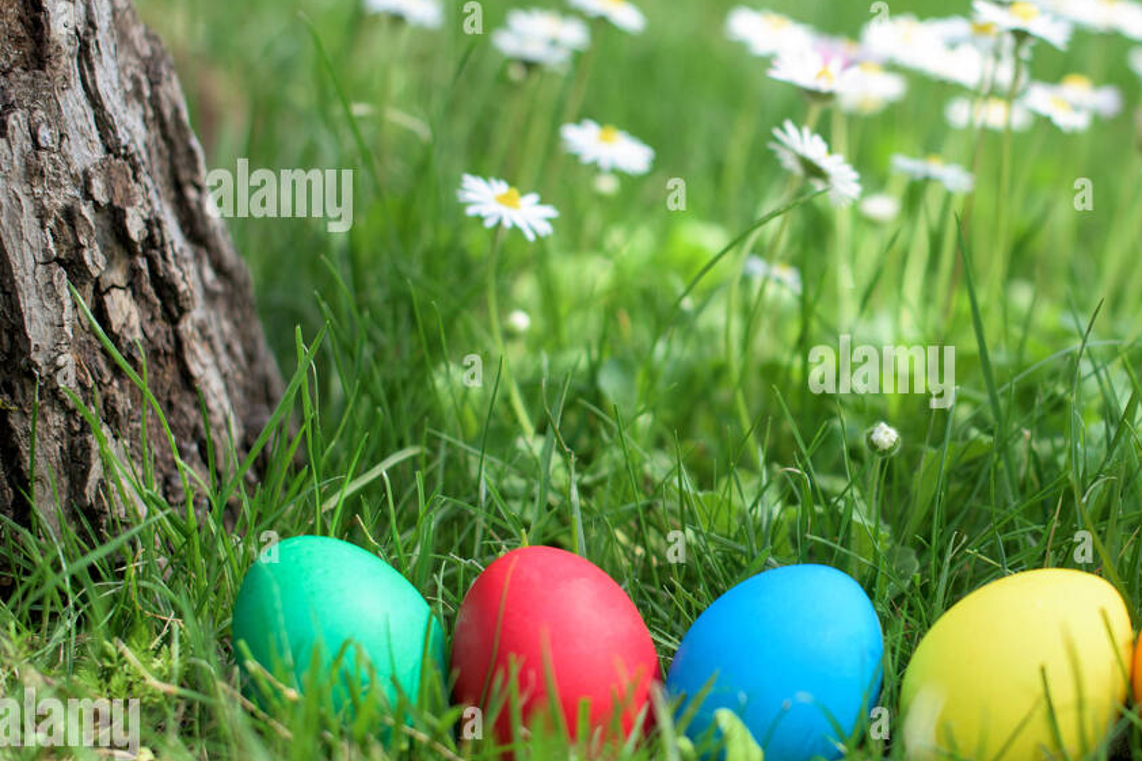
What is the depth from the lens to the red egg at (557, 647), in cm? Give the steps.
Edge pixels: (450, 659), (658, 659)
Physical size across the view ≈ 4.7 cm
Size in pixels = 658 - 450 = 208 px
Focal length ≈ 3980 px
Distance from the camera = focal length × physical size / size in pixels = 3980 × 4.7 / 208 = 89.9 cm
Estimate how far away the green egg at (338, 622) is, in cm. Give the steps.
Edge pixels: (235, 599), (445, 693)
Physical size across the view ≈ 5.2 cm
Size in pixels = √((445 - 235)² + (693 - 599)²) = 230 px
Distance from the camera = focal length × physical size / size in pixels = 3980 × 5.2 / 230 = 90.0 cm
